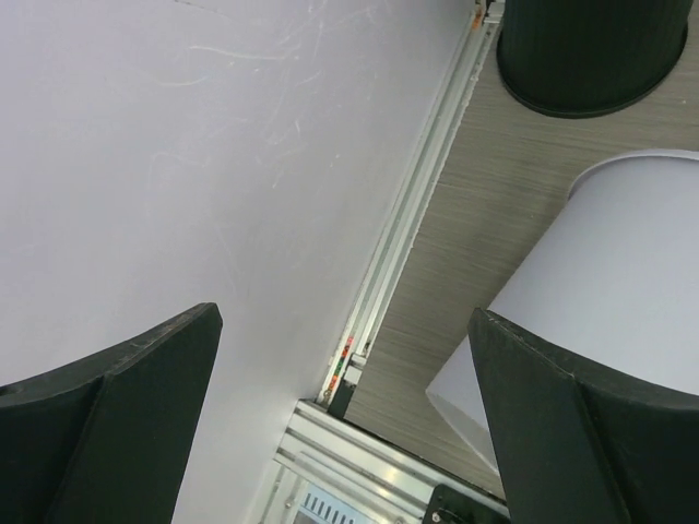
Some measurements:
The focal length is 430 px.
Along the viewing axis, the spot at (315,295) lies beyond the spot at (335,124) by 86mm.
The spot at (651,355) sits 288mm from the camera.
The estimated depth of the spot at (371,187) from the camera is 603mm.
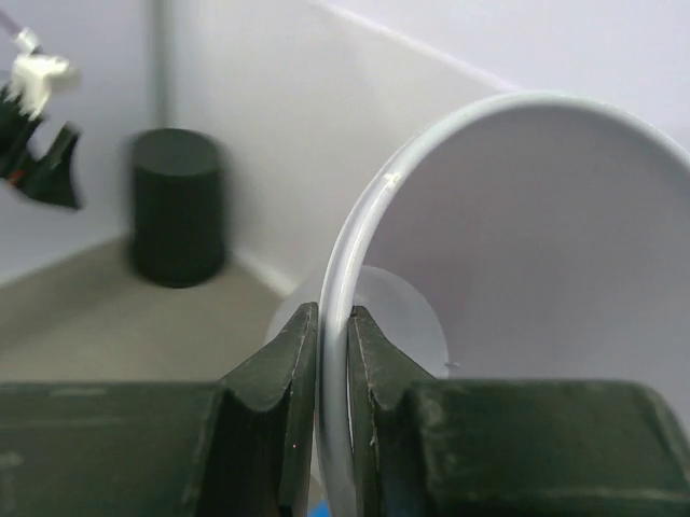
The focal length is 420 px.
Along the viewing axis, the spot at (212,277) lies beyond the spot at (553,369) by 721mm.
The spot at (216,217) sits 907mm from the camera.
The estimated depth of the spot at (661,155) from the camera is 196mm.
